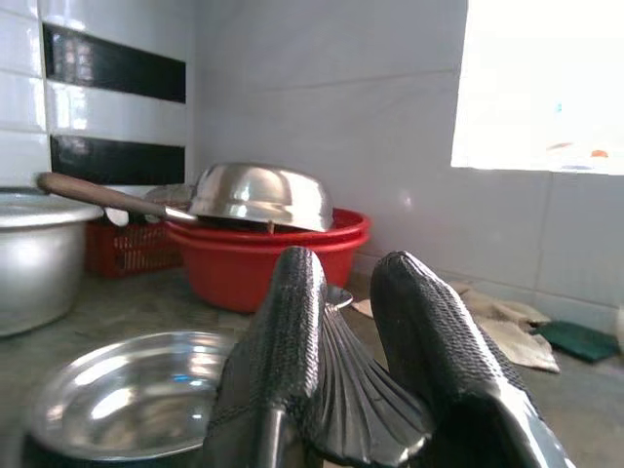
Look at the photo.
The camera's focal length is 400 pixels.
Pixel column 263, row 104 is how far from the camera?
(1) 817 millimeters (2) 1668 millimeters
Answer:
1
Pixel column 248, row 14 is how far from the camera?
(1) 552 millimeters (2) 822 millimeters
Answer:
2
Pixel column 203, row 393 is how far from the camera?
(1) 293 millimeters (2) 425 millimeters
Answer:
1
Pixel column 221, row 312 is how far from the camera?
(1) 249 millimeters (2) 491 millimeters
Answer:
2
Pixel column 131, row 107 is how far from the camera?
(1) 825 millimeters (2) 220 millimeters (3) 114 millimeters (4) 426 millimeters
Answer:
1
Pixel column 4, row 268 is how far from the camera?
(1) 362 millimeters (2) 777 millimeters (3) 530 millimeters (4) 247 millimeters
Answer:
1
